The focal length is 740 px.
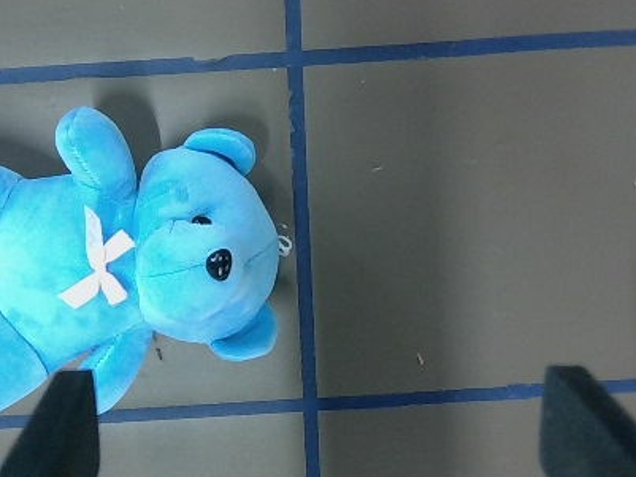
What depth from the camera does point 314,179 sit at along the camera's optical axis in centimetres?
47.6

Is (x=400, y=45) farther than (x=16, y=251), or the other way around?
(x=400, y=45)

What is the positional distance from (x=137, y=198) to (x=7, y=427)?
195mm

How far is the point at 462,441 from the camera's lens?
51.6 cm

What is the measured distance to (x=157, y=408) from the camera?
49.5 cm

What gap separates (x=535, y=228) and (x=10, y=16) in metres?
0.363

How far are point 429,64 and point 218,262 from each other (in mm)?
186

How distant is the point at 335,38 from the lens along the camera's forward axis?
1.513ft

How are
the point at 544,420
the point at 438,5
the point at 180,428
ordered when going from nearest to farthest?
1. the point at 544,420
2. the point at 438,5
3. the point at 180,428

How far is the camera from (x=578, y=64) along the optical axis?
47.8cm

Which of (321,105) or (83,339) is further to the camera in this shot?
(321,105)

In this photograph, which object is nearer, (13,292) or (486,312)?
(13,292)

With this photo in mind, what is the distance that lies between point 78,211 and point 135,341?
8.6 centimetres

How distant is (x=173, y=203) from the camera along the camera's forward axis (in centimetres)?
41.0

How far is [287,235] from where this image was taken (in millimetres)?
480

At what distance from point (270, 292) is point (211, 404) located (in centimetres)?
10.3

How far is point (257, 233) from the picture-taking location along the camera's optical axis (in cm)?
42.8

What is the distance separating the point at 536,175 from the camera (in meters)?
0.488

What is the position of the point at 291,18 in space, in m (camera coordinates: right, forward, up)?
(-0.017, 0.456, 0.138)

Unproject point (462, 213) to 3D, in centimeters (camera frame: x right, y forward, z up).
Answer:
(9.4, 48.9, 1.7)

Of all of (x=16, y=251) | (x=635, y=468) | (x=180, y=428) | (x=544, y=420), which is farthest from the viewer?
(x=180, y=428)

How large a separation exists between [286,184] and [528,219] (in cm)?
16.0

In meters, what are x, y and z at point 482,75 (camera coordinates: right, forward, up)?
(0.104, 0.474, 0.104)
